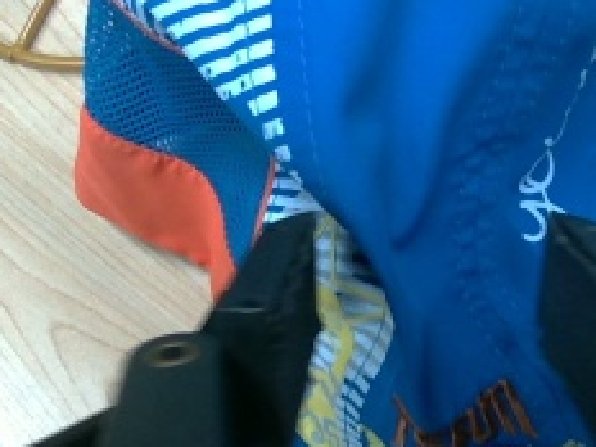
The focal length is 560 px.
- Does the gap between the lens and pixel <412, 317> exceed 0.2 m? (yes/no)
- no
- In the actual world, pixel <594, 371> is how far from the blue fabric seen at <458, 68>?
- approximately 0.052 m
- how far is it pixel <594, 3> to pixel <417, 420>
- approximately 0.088 m
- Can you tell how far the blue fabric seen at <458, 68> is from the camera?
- approximately 0.091 m
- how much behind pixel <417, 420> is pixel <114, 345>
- approximately 0.085 m
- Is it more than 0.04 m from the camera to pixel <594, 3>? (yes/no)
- yes
